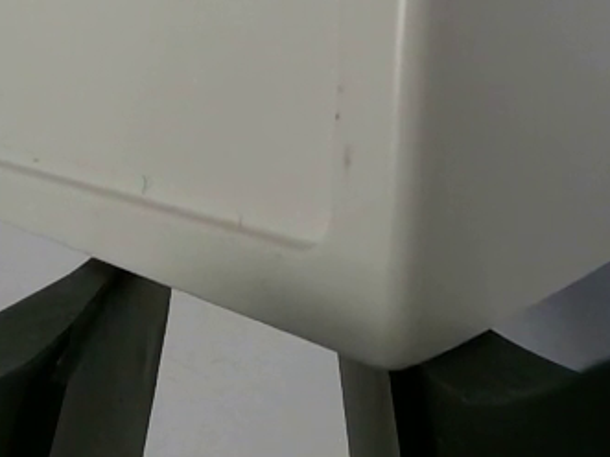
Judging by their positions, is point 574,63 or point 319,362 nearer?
point 574,63

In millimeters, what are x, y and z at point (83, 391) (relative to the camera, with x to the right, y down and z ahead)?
(-26, 19, 86)

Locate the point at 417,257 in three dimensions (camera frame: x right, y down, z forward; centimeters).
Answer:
(1.2, 0.3, 7.8)

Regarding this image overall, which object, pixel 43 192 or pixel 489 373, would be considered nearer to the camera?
pixel 489 373

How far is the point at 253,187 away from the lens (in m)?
0.087

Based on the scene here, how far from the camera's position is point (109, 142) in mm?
104

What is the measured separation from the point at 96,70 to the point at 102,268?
0.099 ft

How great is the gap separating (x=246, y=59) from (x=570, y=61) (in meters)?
0.045

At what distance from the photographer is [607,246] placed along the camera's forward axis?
0.397ft

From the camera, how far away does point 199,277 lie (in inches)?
3.72

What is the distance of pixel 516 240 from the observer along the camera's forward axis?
94 millimetres

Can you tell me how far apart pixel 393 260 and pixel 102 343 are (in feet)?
0.135

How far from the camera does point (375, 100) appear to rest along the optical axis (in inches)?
2.95

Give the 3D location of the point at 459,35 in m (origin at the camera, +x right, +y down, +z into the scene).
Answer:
(0.017, -0.021, 0.076)

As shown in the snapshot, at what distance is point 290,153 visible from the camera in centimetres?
8.3

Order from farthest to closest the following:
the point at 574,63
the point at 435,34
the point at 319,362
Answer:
1. the point at 319,362
2. the point at 574,63
3. the point at 435,34

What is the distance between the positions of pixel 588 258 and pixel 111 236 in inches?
2.89

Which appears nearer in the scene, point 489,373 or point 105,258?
point 489,373

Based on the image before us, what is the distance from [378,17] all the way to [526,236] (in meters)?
0.039

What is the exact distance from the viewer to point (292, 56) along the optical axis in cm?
8.1

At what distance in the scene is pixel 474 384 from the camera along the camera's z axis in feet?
0.236

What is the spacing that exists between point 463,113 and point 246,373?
26.7cm

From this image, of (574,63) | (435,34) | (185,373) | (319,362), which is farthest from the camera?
(185,373)
